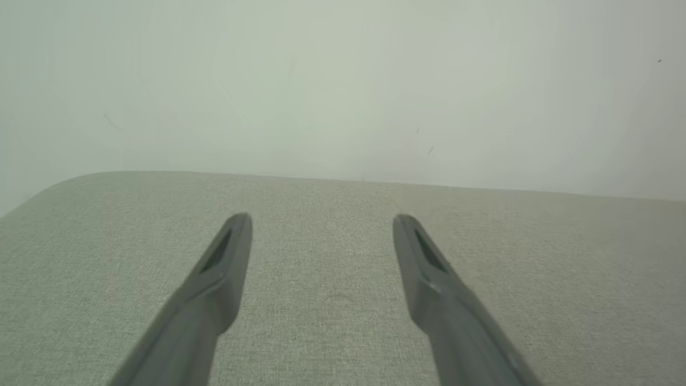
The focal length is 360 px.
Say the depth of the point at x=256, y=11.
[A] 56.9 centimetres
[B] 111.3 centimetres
A
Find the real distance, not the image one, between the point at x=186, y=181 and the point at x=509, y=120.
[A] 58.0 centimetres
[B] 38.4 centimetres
A
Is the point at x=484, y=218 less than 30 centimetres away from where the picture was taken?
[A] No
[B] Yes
A
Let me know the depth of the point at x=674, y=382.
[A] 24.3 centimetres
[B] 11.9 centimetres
A
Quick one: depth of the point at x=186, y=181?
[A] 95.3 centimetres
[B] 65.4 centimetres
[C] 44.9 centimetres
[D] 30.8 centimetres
C
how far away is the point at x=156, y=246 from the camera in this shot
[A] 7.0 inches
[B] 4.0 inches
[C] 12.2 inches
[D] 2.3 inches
C
